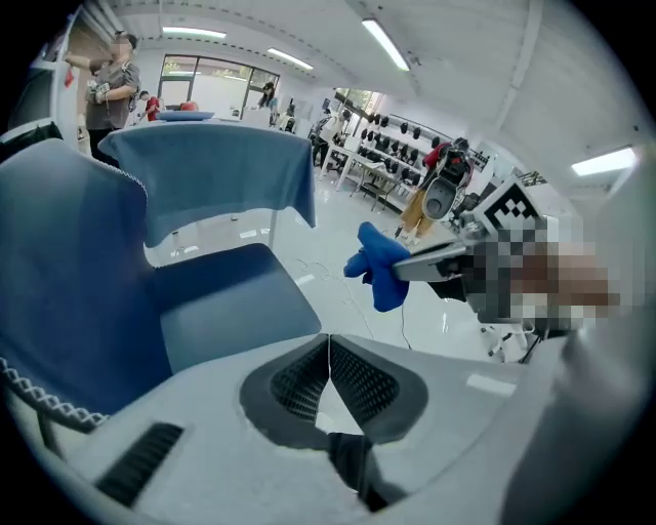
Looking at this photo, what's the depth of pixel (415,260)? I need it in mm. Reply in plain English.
Pixel (415,260) has a depth from the camera of 180 millimetres.
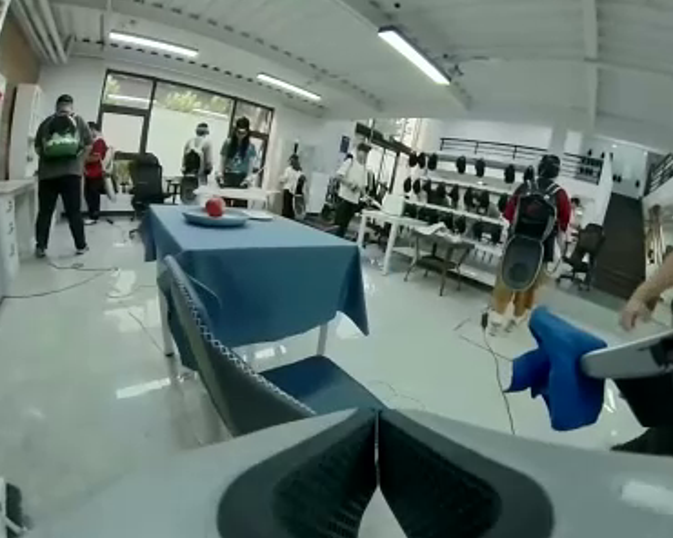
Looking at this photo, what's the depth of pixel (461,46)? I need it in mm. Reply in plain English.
Pixel (461,46) has a depth from the camera of 2506 millimetres.
